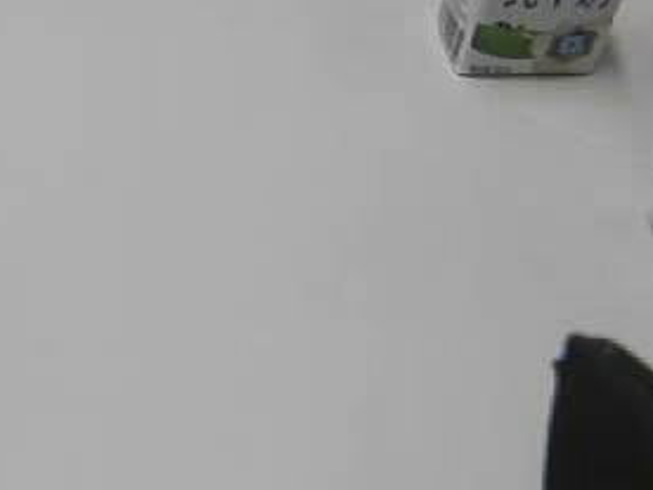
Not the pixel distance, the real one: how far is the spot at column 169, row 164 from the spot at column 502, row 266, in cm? approximately 13.7 centimeters
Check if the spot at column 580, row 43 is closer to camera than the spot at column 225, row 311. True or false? false
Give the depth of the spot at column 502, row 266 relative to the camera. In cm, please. approximately 46.1 centimeters
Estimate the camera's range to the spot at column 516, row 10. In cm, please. approximately 49.5 centimeters
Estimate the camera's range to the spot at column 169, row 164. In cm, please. approximately 46.7 centimeters
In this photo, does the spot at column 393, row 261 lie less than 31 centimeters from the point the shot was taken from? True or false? false
